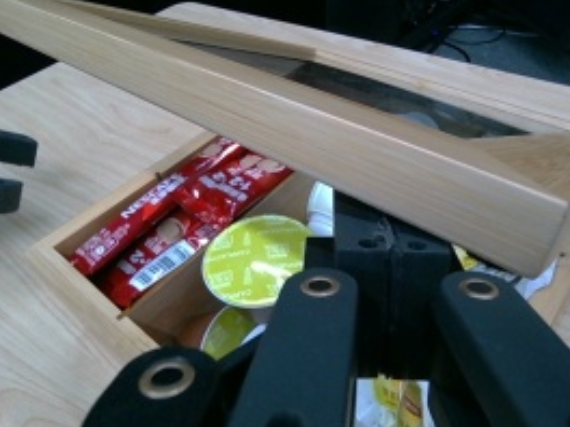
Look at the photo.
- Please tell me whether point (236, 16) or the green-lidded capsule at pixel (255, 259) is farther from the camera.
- Point (236, 16).
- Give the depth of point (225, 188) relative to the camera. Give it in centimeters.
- About 25.3 centimeters.
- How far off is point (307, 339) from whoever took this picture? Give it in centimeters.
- About 6.1 centimeters.
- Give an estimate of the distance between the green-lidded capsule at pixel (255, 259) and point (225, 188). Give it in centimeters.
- About 5.5 centimeters.
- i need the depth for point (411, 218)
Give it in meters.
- About 0.080 meters.
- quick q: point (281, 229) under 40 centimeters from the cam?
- Yes.
